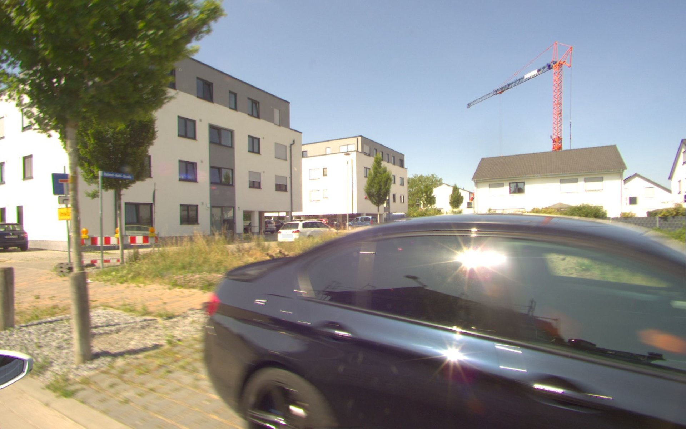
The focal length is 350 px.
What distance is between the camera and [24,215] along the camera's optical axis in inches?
869

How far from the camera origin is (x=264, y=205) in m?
30.3

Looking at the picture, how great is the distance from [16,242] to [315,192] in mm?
33215

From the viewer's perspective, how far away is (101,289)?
7.61m

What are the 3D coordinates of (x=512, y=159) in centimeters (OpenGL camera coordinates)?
(2131, 744, -4419)

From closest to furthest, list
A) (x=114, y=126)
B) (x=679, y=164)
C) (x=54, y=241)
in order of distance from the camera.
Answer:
(x=114, y=126)
(x=54, y=241)
(x=679, y=164)

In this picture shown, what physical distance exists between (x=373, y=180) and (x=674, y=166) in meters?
37.2

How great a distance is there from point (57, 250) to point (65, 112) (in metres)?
18.0

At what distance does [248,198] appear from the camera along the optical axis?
1127 inches

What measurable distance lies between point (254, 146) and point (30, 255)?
17.0 meters

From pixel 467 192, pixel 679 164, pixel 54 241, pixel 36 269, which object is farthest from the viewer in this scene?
pixel 467 192

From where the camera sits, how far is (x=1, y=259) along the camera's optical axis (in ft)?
48.4

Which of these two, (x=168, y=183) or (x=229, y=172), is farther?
(x=229, y=172)

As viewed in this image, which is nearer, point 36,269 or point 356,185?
point 36,269

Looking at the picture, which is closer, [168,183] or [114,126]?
[114,126]

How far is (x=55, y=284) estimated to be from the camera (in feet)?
27.9

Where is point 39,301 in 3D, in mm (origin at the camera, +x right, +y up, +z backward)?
(-5728, -1457, -6600)

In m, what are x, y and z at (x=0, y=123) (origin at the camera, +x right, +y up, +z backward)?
(-23.16, 6.32, -23.69)

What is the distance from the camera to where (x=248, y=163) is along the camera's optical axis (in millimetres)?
28703

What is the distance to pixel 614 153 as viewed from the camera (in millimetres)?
37811

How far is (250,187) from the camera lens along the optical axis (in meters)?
28.9

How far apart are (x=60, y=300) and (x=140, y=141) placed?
669cm

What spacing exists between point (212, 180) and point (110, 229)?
25.8 feet
